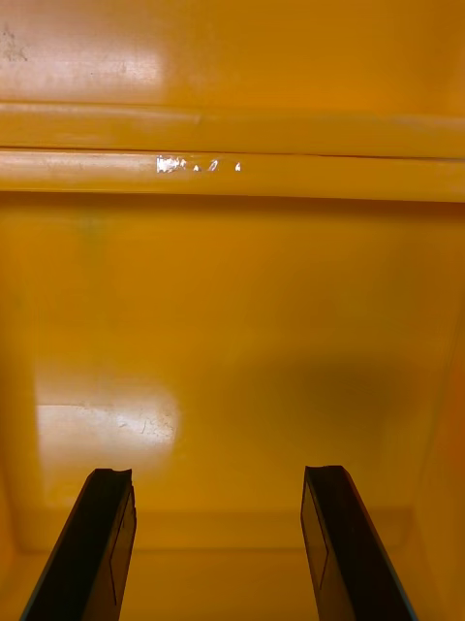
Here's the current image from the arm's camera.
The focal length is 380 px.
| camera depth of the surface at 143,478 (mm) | 268 |
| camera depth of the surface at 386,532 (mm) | 290 |
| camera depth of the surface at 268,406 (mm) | 250 |
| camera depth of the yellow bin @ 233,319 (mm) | 230 |
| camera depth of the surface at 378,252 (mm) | 218 |
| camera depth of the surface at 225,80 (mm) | 188 |
